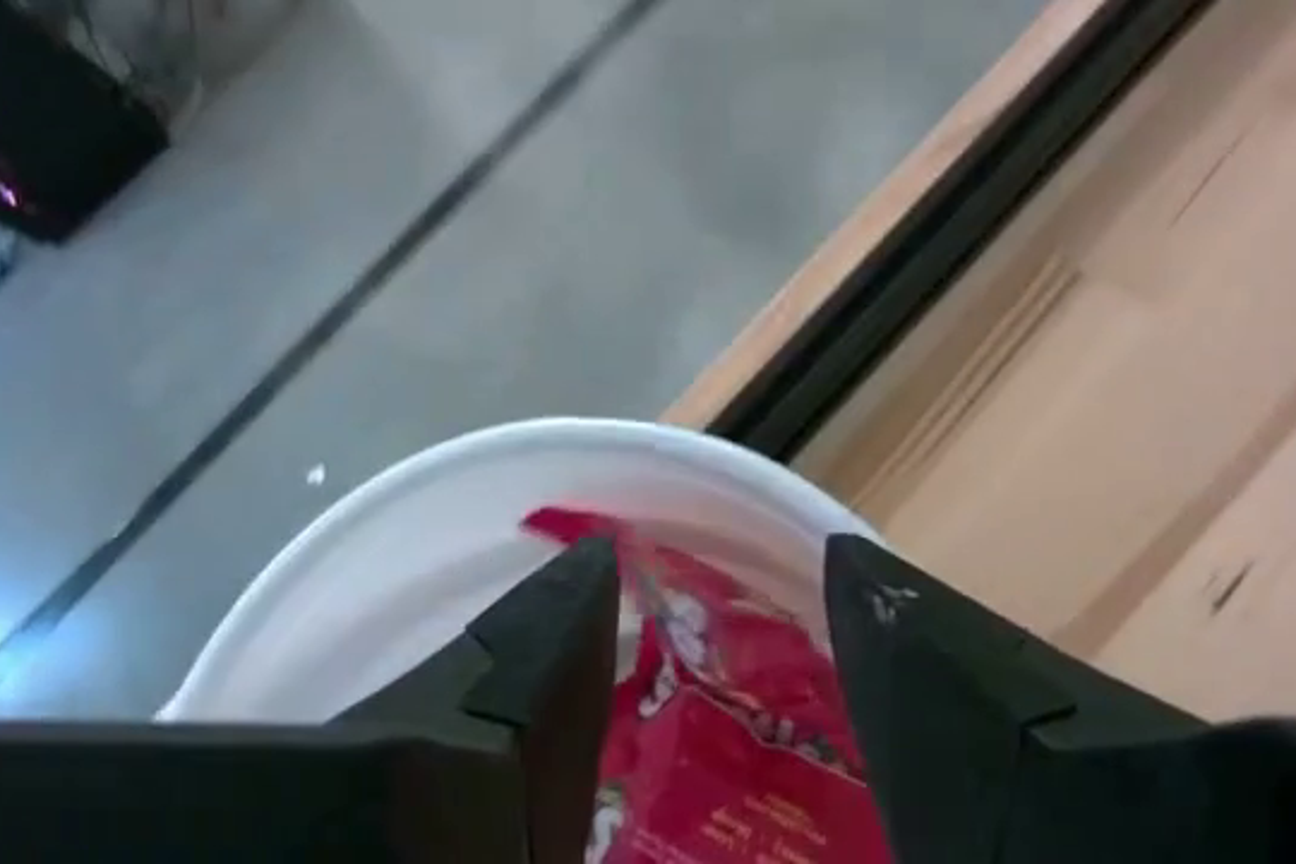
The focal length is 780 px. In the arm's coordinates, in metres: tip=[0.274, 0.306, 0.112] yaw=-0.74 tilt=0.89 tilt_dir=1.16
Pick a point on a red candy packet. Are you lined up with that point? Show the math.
Red candy packet: pixel (716, 699)
Going straight down, the gripper lands at: (863, 698)
Offset right in the picture ≈ -0.014 m
Offset up in the picture ≈ -0.011 m
Picture right, in the arm's axes = (cos(yaw), sin(yaw)) = (cos(-0.74), sin(-0.74)) = (0.738, -0.674)
Picture up, in the arm's axes = (-sin(yaw), cos(yaw)) = (0.674, 0.738)
Move = offset right × picture right + offset up × picture up = -0.014 × (0.738, -0.674) + (-0.011) × (0.674, 0.738) = (-0.018, 0.001) m
Target = tip + move = (0.274, 0.306) + (-0.018, 0.001) = (0.256, 0.307) m
Distance to move = √((-0.018)² + 0.001²) = 0.018 m
Lined up (within 0.02 m)? 0.018 < 0.02, so yes
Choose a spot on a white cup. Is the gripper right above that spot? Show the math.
White cup: pixel (442, 514)
Going straight down, the gripper lands at: (863, 698)
Offset right in the picture ≈ -0.056 m
Offset up in the picture ≈ 0.020 m
Picture right, in the arm's axes = (cos(yaw), sin(yaw)) = (cos(-0.74), sin(-0.74)) = (0.738, -0.674)
Picture up, in the arm's axes = (-sin(yaw), cos(yaw)) = (0.674, 0.738)
Move = offset right × picture right + offset up × picture up = -0.056 × (0.738, -0.674) + 0.020 × (0.674, 0.738) = (-0.028, 0.053) m
Target = tip + move = (0.274, 0.306) + (-0.028, 0.053) = (0.246, 0.359) m
Distance to move = √((-0.028)² + 0.053²) = 0.060 m
Lined up (within 0.02 m)? 0.060 ≥ 0.02, so no
